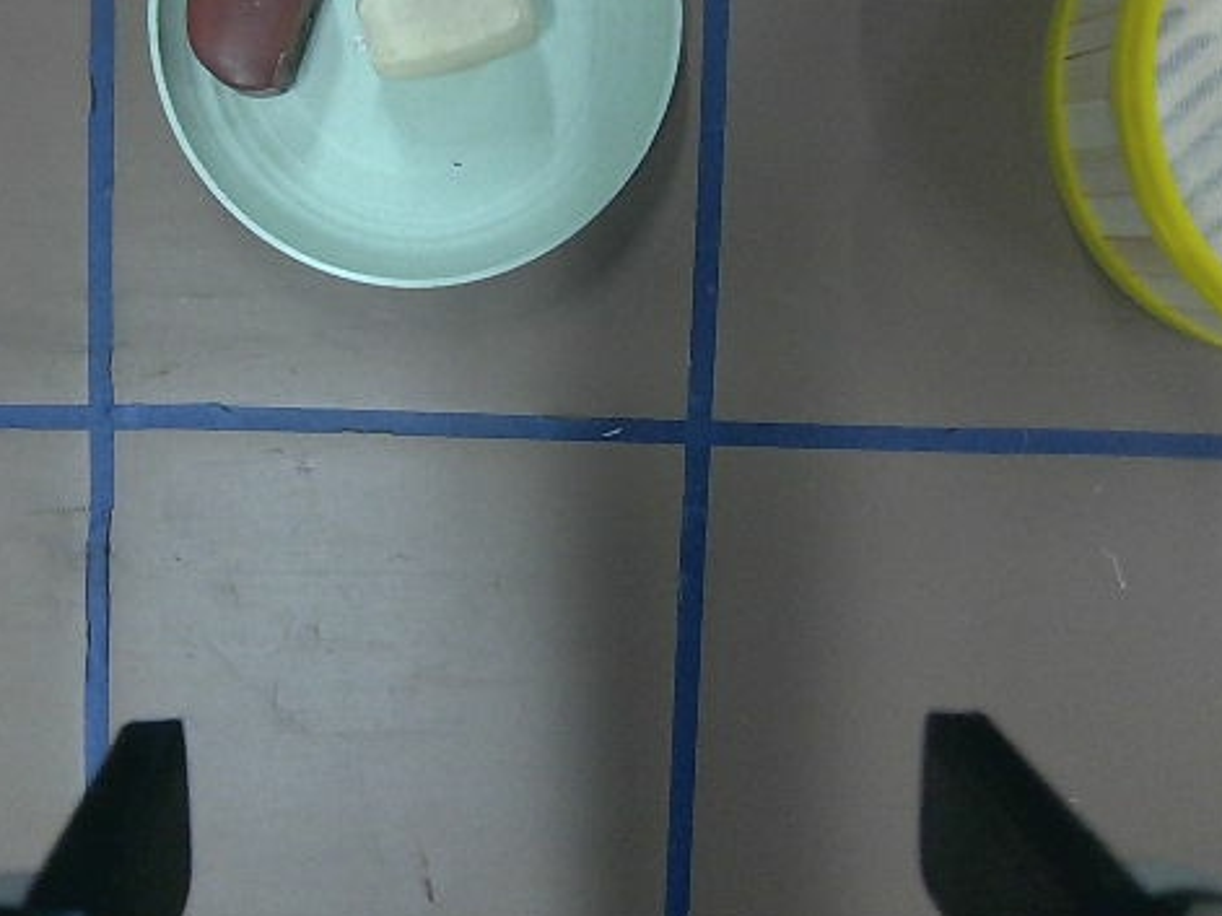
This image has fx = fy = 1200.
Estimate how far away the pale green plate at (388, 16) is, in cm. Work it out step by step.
Real size ≈ 20.1 cm
Opposite edges: (149, 16), (681, 16)
Size in pixels = 681 - 149 = 532 px
Depth = focal length · real size / size in pixels = 1200 · 20.1 / 532 = 45.3 cm
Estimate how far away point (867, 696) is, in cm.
48.8
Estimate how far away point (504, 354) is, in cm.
48.3
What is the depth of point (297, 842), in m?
0.497
